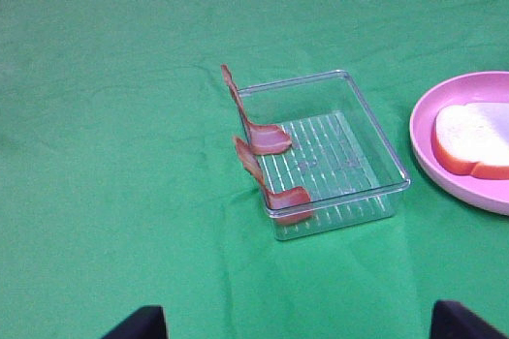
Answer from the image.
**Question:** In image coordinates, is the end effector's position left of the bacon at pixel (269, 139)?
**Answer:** no

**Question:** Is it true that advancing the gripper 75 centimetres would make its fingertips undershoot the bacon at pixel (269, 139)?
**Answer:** no

